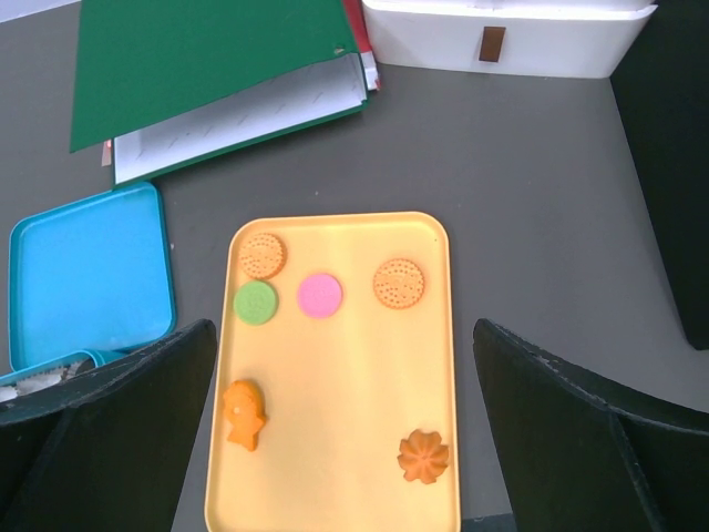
Toward which side of the image, left or right, must the blue lid move to be horizontally centred?
A. left
B. right
=> B. right
Versus the blue lid, is the pink round seen at x=321, y=290 further right or further left in the image?
A. left
B. right
=> B. right
In the picture, is the green round seen at x=257, y=298 further left or further right than the blue lid?
A. right
B. left
=> A. right
To drag the yellow tray seen at x=358, y=377 across to the blue lid, does it go up or down in the image?
A. up
B. down
=> A. up
